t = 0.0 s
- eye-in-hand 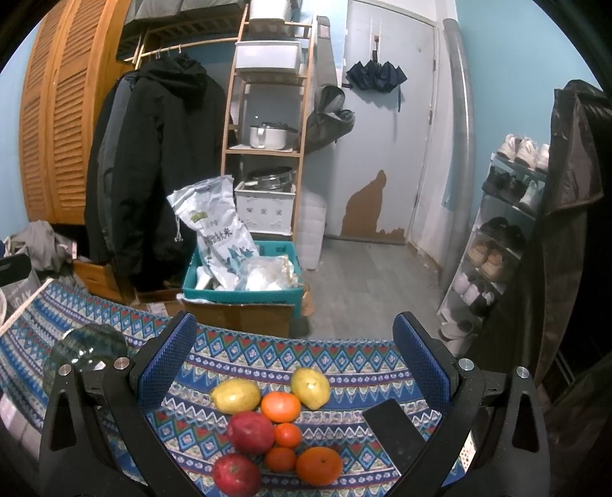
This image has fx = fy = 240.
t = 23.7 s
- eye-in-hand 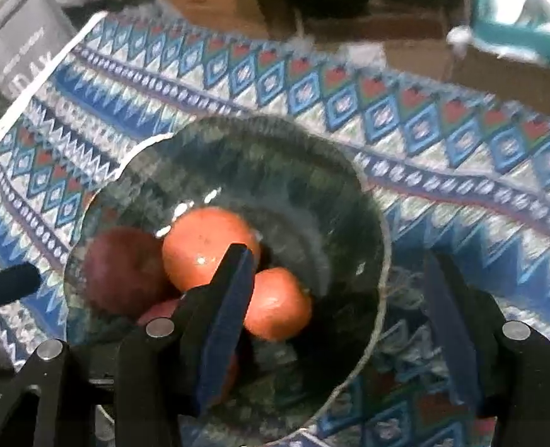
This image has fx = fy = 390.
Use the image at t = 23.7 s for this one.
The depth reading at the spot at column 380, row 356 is 226 mm.
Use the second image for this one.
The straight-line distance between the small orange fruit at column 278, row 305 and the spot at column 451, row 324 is 154 mm.
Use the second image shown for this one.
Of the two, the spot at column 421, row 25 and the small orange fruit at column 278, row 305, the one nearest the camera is the small orange fruit at column 278, row 305.
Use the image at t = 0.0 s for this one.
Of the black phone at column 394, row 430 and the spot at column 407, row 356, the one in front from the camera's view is the spot at column 407, row 356.
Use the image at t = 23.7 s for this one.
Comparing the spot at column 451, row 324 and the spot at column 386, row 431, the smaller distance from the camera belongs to the spot at column 451, row 324.
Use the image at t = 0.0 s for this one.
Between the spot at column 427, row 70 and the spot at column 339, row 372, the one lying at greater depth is the spot at column 427, row 70.
